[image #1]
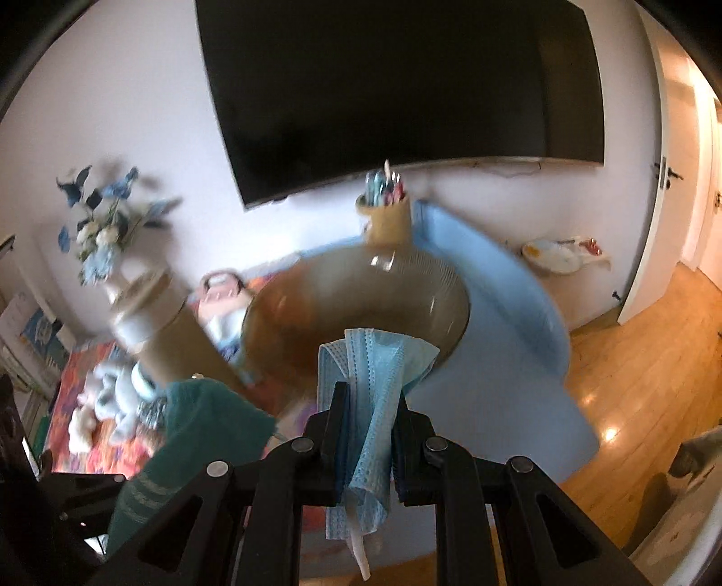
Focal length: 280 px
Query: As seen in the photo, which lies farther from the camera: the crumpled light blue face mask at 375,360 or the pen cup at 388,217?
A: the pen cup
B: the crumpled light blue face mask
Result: A
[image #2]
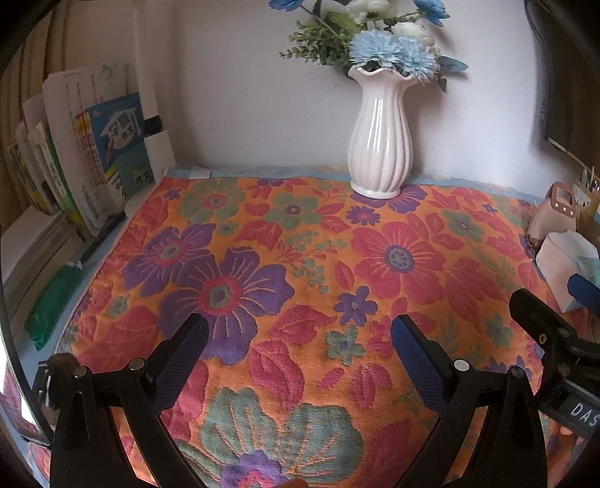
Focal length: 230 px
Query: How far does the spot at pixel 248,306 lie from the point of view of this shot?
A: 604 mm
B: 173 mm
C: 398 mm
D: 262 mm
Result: B
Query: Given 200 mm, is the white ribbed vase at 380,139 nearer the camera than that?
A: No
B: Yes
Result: A
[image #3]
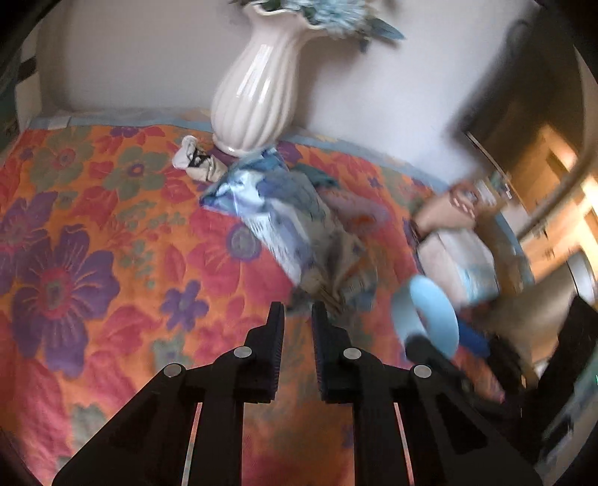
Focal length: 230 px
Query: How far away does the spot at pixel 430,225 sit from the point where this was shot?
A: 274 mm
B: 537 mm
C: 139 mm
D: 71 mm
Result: A
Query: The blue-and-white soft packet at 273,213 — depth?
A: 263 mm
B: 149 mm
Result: B
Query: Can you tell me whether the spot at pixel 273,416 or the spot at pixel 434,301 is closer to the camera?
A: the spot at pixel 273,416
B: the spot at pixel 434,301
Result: A
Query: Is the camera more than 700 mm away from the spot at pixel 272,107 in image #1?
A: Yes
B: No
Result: B
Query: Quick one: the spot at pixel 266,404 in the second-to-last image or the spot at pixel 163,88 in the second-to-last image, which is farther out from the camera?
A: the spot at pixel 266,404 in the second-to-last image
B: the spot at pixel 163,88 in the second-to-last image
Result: B
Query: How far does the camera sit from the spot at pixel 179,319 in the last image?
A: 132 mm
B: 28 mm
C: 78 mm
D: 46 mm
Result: A
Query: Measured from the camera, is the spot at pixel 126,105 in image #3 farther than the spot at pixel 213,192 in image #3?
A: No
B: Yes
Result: B
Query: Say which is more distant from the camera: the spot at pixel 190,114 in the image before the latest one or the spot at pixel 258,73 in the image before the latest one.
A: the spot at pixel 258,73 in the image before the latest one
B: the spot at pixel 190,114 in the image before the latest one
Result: B
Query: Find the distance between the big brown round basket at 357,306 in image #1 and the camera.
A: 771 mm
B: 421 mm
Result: B
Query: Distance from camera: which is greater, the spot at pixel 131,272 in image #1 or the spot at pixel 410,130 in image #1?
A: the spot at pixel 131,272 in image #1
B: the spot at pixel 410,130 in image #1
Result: A
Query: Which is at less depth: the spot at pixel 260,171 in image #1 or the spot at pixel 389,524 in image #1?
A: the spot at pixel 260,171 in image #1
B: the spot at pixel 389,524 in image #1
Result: B
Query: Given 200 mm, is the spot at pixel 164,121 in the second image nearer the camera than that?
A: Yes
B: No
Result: B
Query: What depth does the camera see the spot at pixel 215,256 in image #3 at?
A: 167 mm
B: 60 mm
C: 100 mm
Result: A
